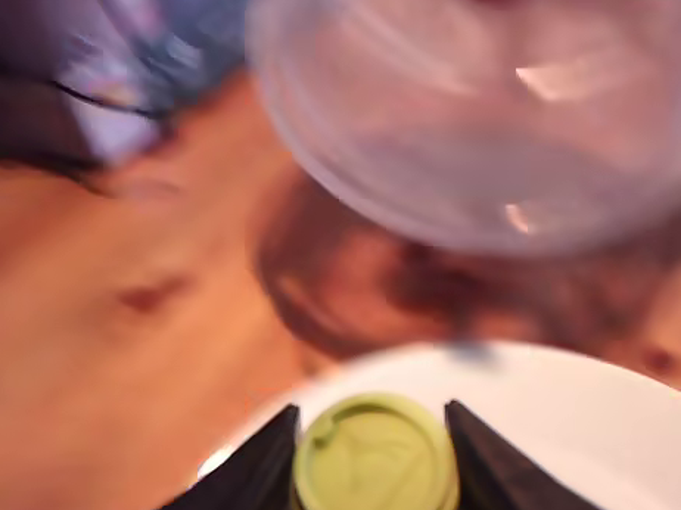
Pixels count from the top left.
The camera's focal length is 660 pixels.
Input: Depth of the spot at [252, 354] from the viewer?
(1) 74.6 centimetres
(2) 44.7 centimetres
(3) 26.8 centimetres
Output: (3)
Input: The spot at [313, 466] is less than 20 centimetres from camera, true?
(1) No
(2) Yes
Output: (2)
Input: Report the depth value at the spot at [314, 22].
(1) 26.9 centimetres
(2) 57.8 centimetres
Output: (1)
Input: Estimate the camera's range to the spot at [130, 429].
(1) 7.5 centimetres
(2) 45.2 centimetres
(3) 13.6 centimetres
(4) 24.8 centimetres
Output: (4)
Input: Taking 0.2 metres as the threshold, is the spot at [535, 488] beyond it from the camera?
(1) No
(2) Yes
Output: (1)
